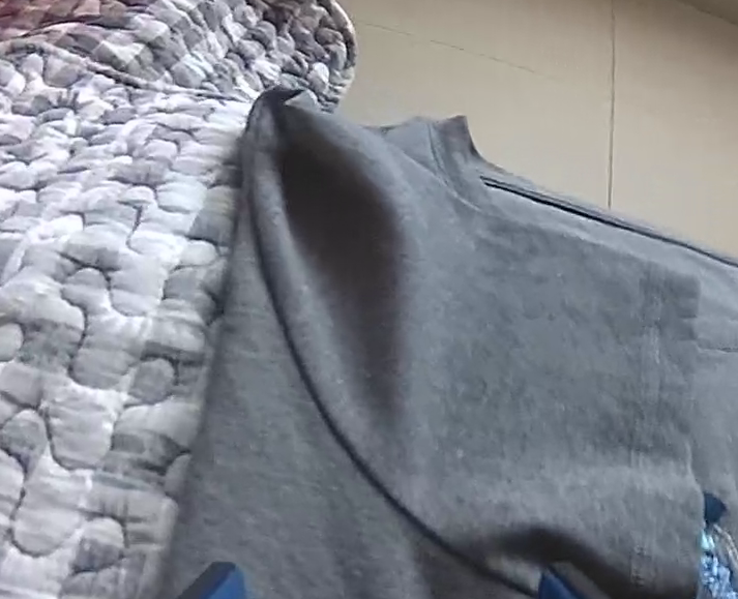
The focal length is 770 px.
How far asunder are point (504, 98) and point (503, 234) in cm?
100.9

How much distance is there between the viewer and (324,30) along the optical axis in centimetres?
49.9

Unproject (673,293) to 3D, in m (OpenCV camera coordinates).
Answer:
(0.112, -0.004, 0.272)

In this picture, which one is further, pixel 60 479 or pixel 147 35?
pixel 147 35

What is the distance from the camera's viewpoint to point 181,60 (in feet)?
1.297

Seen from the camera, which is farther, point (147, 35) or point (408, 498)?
point (147, 35)

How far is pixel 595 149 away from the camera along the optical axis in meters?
1.169

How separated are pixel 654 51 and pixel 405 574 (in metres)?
1.563

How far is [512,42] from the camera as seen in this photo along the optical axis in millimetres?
1383

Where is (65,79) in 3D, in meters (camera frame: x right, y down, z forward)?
(-0.141, -0.106, 0.333)

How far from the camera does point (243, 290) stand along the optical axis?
0.754 feet

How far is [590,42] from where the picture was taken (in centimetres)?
145.5

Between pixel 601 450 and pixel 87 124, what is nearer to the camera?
pixel 601 450

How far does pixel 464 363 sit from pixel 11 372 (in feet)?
0.439

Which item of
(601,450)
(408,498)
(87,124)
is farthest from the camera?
(87,124)

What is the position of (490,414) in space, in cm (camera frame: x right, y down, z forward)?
(3.6, 3.3, 22.3)

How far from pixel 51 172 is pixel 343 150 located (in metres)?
0.114

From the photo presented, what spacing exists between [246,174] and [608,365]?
0.139m

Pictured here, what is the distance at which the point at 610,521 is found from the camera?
0.190m

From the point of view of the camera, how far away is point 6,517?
6.82 inches

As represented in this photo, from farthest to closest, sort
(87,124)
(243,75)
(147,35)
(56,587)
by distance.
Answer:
(243,75) → (147,35) → (87,124) → (56,587)

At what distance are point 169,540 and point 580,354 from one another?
14.2 cm

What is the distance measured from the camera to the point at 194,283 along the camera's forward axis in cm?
23.4
